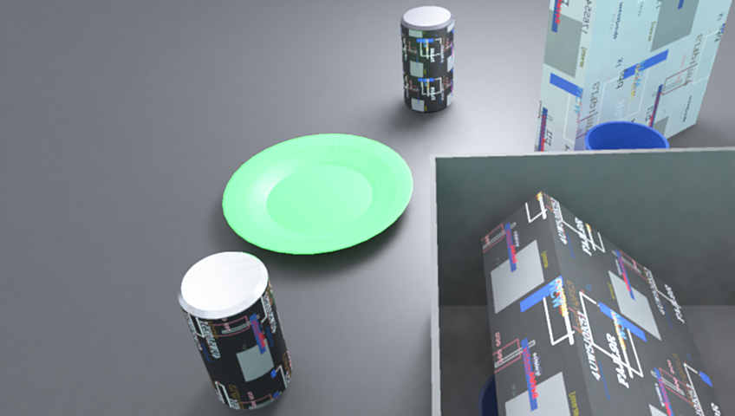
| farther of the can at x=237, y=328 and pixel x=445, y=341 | Pixel x=445, y=341. |
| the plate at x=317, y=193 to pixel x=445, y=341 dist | 250 millimeters. |
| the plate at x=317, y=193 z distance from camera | 722 millimeters. |
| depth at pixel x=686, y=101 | 734 millimeters. |
